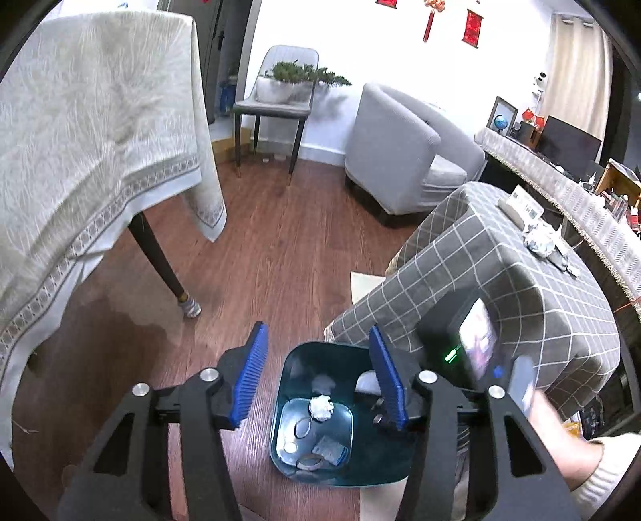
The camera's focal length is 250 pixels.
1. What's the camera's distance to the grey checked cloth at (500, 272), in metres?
0.236 m.
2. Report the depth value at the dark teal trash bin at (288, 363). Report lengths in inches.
14.1 in.
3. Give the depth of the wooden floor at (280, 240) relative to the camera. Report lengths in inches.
38.0 in.
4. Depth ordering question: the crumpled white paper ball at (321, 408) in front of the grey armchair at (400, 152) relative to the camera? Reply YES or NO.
YES.
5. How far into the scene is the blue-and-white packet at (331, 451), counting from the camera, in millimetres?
445 mm.
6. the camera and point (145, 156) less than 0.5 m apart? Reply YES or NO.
YES.
